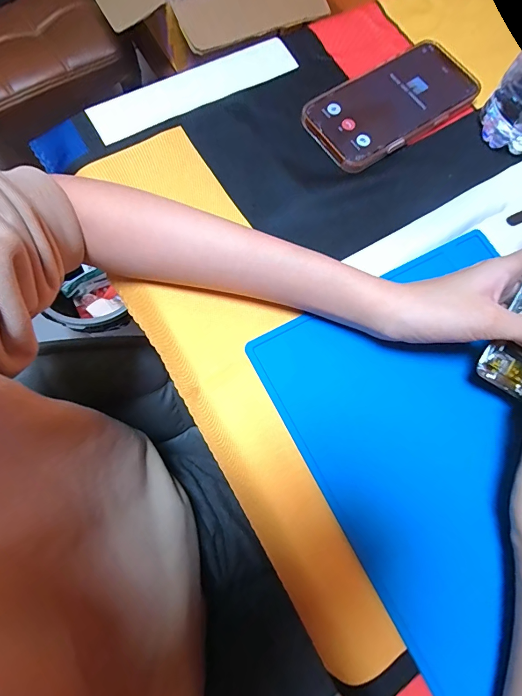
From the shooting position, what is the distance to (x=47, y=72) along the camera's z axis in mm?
766

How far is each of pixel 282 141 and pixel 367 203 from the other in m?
0.101

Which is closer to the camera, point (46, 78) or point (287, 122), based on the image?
point (287, 122)

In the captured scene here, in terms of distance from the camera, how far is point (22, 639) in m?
0.209

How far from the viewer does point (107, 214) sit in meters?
0.251

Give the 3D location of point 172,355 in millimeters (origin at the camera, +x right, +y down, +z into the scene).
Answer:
(-70, 6, 295)

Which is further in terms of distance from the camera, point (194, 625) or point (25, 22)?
point (25, 22)

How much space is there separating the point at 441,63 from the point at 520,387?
1.046 feet

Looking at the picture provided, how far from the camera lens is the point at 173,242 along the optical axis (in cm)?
25.2

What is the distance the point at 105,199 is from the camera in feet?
0.822

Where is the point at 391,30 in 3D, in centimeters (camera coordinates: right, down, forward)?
(13.7, -33.2, 39.4)

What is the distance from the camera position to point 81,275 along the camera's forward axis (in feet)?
2.738

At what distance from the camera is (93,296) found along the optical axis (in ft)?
2.840

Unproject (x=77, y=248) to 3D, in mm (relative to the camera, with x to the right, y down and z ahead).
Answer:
(-125, -68, 257)

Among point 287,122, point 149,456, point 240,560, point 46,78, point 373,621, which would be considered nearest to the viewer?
point 373,621

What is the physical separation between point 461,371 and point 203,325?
0.201 metres

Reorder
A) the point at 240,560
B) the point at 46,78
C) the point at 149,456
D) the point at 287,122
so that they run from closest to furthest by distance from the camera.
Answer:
the point at 287,122 → the point at 149,456 → the point at 240,560 → the point at 46,78

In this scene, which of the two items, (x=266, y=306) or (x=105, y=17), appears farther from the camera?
(x=105, y=17)

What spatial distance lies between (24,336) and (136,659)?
294mm

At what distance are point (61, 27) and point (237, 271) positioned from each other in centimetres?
92.7

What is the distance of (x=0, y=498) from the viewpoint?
229 millimetres

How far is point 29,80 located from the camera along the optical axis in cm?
75.9

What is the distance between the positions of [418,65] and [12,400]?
444 mm
